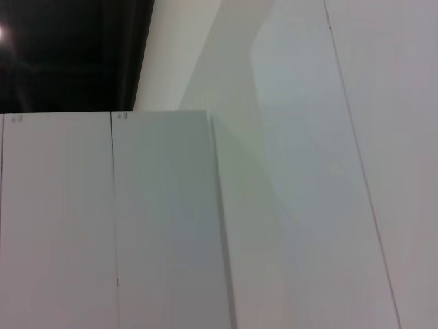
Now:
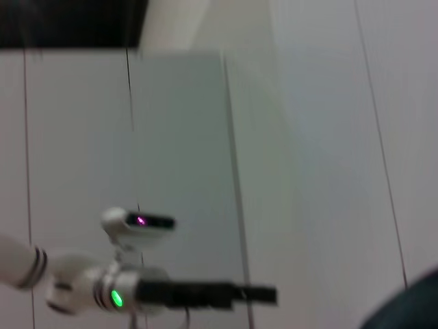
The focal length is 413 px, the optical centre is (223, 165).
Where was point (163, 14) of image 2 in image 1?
[155, 73]
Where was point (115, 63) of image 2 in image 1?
[98, 122]
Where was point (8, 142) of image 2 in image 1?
out of view
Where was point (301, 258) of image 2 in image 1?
out of view
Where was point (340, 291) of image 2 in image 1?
out of view
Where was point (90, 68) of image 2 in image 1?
[72, 128]
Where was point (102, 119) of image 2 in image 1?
[82, 181]
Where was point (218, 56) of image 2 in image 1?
[206, 114]
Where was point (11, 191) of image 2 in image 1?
out of view
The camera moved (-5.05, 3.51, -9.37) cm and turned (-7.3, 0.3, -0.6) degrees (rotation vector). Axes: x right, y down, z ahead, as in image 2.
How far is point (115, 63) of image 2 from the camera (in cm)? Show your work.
In image 1: (98, 122)
Lens distortion: small
Without the rotation = (98, 122) rotated by (7.3, -0.3, 0.6) degrees = (94, 66)
Disparity in x = 94 - 115 = -21 px
Pixels from centre = 94 - 223 = -129 px
Depth = (focal length · move right - pixels from centre · move ahead) / disparity = (413 · (-5.05) - (-129) · (-9.37)) / (-21) = (-2085.65 - 1208.73) / (-21) = -3294.38 / (-21) = 156.9 cm
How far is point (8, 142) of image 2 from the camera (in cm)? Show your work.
In image 1: out of view, so can't triangulate
Estimated depth ≈ 146.4 cm
